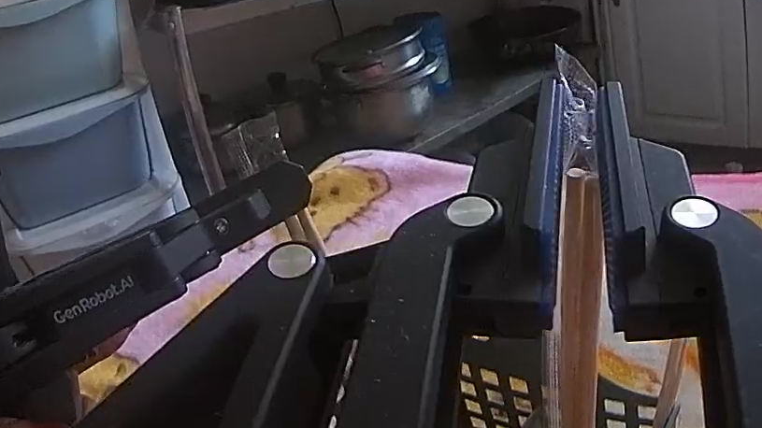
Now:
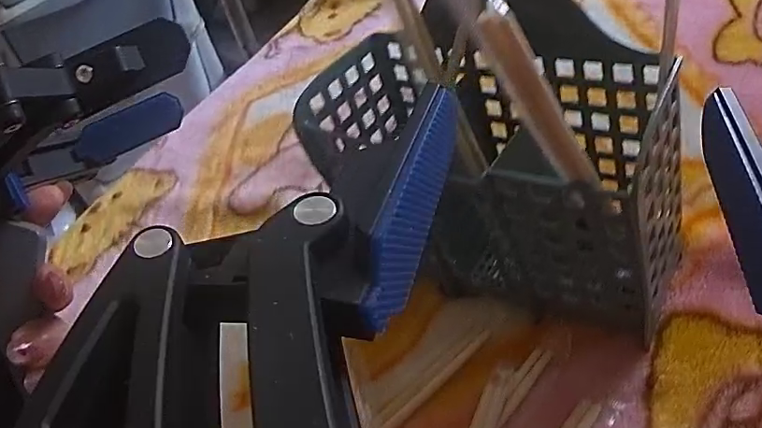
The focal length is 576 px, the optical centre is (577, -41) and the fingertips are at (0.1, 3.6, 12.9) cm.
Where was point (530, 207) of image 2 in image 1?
out of view
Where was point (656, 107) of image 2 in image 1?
out of view
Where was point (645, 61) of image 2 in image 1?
[640, 401]
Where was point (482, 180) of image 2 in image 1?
out of view
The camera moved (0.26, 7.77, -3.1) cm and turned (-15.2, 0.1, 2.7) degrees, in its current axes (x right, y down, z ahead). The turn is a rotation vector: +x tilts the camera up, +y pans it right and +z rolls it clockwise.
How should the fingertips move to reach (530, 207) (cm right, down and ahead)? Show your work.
In image 1: out of view, so can't triangulate
Estimated depth ≈ 21.1 cm
Right of the camera ≈ -1.9 cm
Down from the camera ≈ 9.8 cm
From the fingertips = (right, down, depth) − fingertips = (-1.9, 9.8, 21.1) − (0.1, 3.6, 12.9) = (-2.0, 6.2, 8.2) cm
Between the fingers? no
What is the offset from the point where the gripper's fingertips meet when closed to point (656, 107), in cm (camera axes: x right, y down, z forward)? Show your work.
In image 1: out of view, so can't triangulate
Estimated depth ≈ 21.0 cm
Right of the camera ≈ 3.0 cm
Down from the camera ≈ 5.6 cm
From the fingertips = (right, down, depth) − fingertips = (3.0, 5.6, 21.0) − (0.1, 3.6, 12.9) = (2.9, 2.0, 8.1) cm
Between the fingers? no
